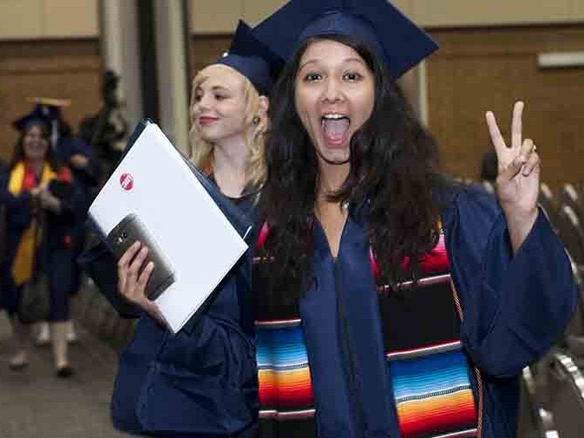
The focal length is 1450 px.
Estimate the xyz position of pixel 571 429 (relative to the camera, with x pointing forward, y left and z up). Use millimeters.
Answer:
(3155, -612, -462)

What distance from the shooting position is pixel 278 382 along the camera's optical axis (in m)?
2.54

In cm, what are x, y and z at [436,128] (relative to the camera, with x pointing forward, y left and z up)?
(1981, -199, 124)

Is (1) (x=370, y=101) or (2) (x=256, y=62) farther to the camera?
(2) (x=256, y=62)

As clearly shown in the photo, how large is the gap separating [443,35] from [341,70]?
57.0 ft

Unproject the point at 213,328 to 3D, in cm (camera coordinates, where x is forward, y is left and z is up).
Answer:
(269, 14, -20)

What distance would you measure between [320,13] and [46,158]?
660cm

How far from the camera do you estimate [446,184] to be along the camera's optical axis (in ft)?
8.40

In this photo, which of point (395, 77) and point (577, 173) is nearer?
point (395, 77)

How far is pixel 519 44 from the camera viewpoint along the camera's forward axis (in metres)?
19.7

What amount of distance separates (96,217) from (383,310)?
0.60m

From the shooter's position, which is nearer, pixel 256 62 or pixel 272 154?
pixel 272 154

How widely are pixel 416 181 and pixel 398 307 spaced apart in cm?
23

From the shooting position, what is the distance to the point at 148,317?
278 cm

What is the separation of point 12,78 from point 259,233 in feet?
57.4

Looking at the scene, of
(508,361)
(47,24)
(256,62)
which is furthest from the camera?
(47,24)

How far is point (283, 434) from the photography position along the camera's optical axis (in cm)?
253

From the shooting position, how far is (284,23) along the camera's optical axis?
2731 mm

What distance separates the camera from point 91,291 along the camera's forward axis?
38.8 ft

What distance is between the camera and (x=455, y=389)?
8.11 feet

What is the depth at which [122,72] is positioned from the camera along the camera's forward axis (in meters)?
16.9

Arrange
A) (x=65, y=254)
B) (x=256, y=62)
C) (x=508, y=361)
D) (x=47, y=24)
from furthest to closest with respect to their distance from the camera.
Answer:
(x=47, y=24) → (x=65, y=254) → (x=256, y=62) → (x=508, y=361)

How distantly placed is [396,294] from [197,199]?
40cm
